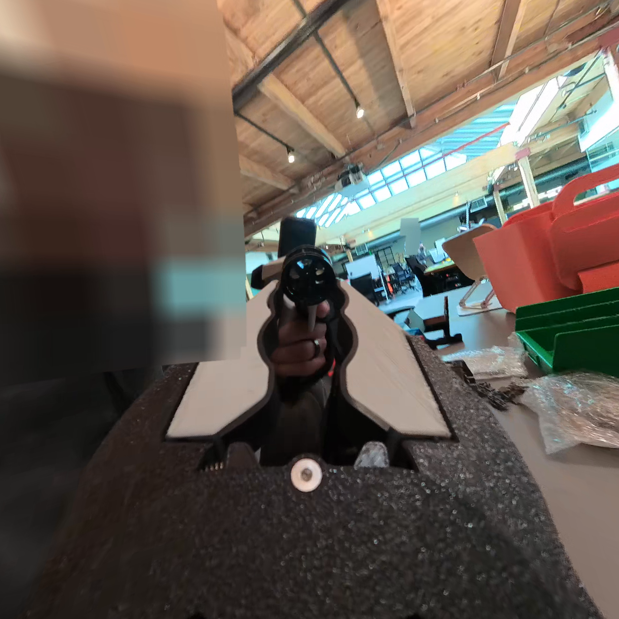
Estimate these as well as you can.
proximity winner point [600, 73] vs the green bin located at [569, 334] ... The green bin located at [569, 334]
line length the black spoked wheel located at [304, 275] to the green bin located at [569, 334] ... 42.6 centimeters
closest to lens, the black spoked wheel located at [304, 275] or point [481, 16] ... The black spoked wheel located at [304, 275]
